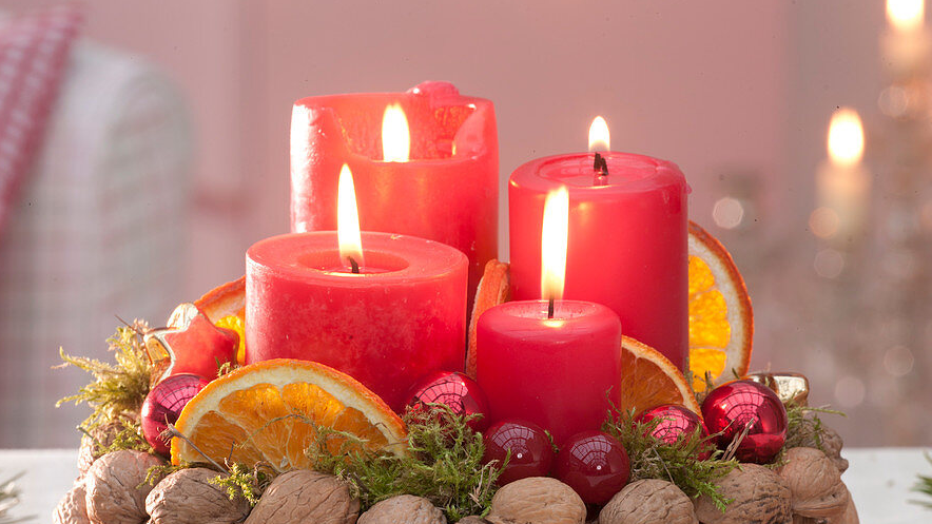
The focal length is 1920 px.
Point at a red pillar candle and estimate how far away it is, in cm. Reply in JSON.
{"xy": [610, 239], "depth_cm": 64.1}
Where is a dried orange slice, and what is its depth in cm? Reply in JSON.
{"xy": [282, 414], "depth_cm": 60.4}
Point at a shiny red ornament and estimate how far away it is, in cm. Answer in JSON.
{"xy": [190, 345], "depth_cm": 64.8}
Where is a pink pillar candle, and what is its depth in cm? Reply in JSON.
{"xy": [412, 183], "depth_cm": 66.6}
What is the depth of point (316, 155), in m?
0.672
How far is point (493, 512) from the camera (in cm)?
58.3
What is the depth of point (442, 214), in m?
0.670
